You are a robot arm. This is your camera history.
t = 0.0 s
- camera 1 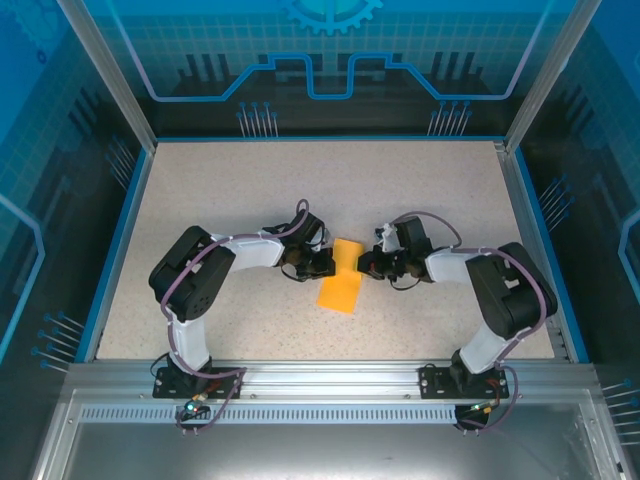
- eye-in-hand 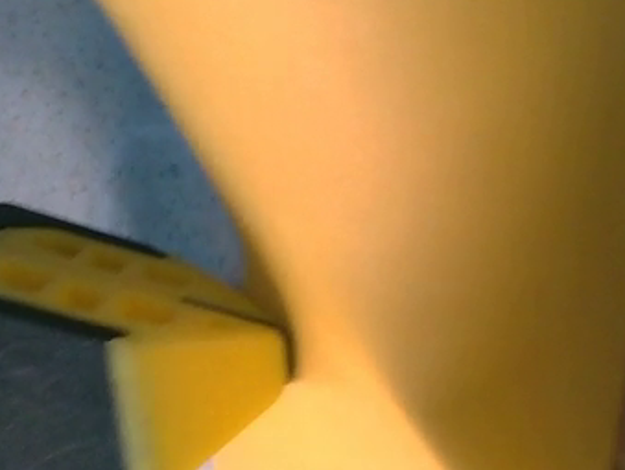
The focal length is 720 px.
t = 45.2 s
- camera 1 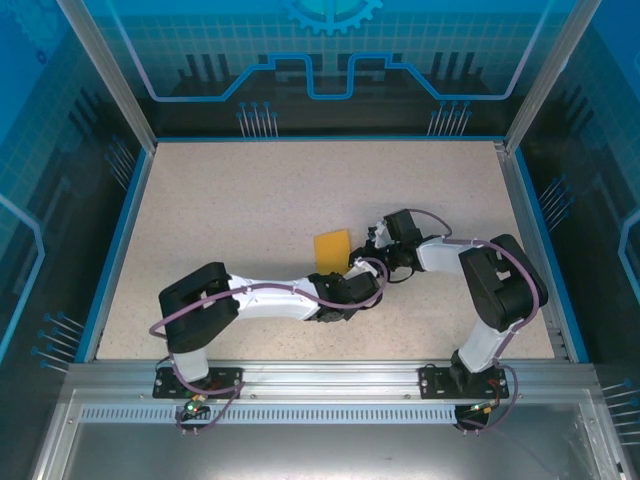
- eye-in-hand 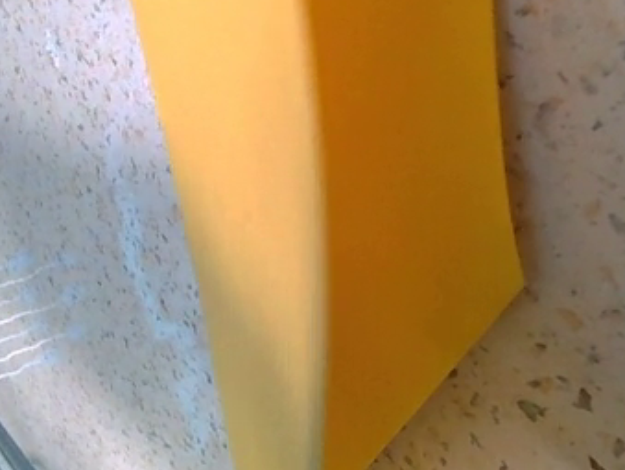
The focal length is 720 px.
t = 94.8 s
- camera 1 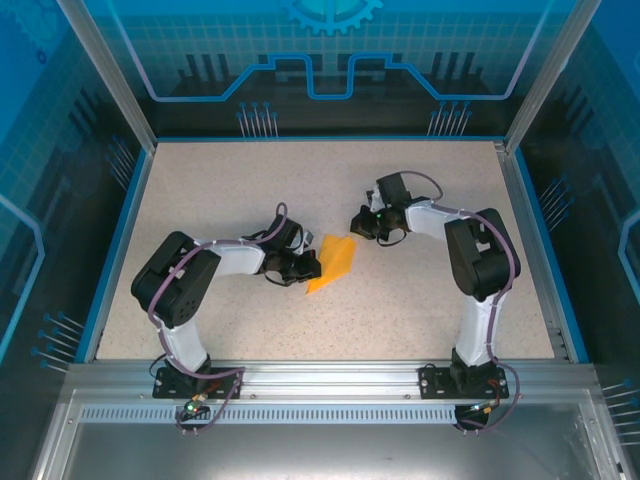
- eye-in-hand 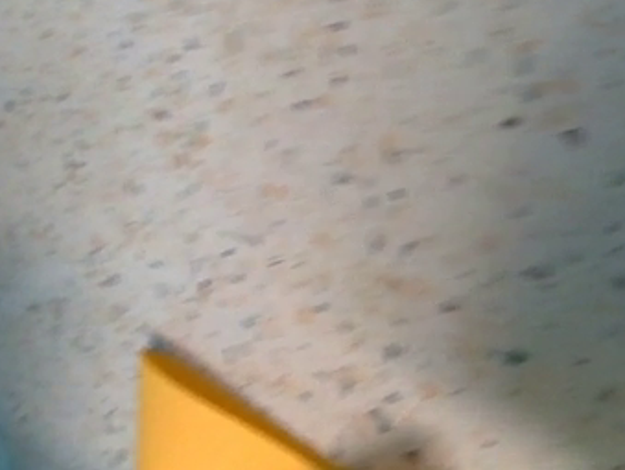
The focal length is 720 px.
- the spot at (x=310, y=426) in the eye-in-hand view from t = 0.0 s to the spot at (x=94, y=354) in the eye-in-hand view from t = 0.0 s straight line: 48 mm.
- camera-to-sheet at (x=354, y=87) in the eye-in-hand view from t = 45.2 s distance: 88 mm.
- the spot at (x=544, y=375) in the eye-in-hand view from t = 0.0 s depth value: 90 mm.
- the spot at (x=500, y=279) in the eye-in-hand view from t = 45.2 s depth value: 94 mm.
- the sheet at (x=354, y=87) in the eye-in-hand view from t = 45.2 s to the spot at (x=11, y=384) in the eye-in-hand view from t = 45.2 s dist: 444 mm.
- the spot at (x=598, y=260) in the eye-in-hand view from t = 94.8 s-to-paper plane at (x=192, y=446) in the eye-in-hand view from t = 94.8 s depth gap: 57 mm.
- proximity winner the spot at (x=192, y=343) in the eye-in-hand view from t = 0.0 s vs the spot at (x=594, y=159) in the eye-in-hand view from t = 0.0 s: The spot at (x=594, y=159) in the eye-in-hand view from t = 0.0 s.
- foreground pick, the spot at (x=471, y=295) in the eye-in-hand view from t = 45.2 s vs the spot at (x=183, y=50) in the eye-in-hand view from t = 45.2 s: The spot at (x=471, y=295) in the eye-in-hand view from t = 45.2 s.
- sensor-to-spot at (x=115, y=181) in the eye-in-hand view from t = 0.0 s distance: 215 mm.
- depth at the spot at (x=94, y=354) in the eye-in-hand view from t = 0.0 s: 119 mm.
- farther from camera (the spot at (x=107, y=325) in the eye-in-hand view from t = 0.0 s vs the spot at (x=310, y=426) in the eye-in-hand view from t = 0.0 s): The spot at (x=310, y=426) in the eye-in-hand view from t = 0.0 s.
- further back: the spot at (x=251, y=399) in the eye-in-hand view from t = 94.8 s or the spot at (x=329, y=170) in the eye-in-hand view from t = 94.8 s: The spot at (x=251, y=399) in the eye-in-hand view from t = 94.8 s.
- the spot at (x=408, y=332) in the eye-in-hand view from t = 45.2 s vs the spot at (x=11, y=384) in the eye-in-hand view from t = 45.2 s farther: The spot at (x=11, y=384) in the eye-in-hand view from t = 45.2 s.
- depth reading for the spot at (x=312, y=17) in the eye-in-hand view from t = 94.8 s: 113 mm.
